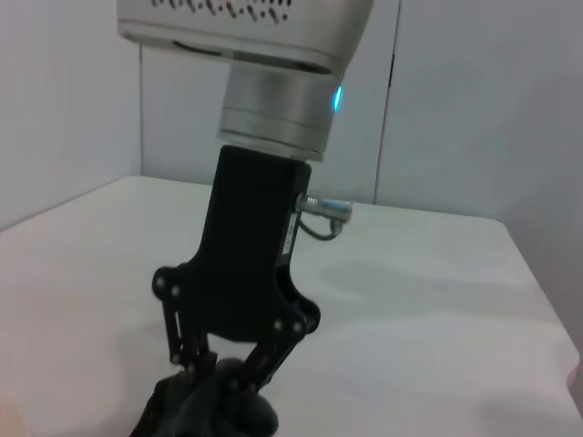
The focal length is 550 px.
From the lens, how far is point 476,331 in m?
0.495

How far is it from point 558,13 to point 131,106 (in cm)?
63.4

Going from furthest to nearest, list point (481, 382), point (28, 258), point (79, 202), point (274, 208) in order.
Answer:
point (79, 202) → point (28, 258) → point (481, 382) → point (274, 208)

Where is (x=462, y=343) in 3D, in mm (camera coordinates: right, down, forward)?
(149, 104, 473)

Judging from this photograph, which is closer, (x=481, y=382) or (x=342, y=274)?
(x=481, y=382)

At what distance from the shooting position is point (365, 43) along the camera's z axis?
81.5cm

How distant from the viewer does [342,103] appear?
0.848 m

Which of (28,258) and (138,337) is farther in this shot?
(28,258)

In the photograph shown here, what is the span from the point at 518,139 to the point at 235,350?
0.578m

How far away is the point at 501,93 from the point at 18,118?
0.634m

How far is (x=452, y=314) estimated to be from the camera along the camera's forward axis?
1.723 ft

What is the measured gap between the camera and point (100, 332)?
0.442 metres

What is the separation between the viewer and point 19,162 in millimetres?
644

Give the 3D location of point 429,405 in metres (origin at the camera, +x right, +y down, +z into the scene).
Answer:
(0.099, 0.128, 0.387)

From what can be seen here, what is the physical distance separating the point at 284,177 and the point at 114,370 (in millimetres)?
221

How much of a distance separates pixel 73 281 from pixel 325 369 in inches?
10.15

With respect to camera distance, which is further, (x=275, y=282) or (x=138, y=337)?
(x=138, y=337)

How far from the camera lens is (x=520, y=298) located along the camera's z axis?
574 mm

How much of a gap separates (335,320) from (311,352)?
6.1cm

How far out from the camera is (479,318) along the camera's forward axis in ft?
1.710

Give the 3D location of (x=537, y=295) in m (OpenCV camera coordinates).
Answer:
(0.262, 0.077, 0.582)

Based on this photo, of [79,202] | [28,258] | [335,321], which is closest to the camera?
[335,321]

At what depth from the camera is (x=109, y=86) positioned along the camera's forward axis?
811 mm
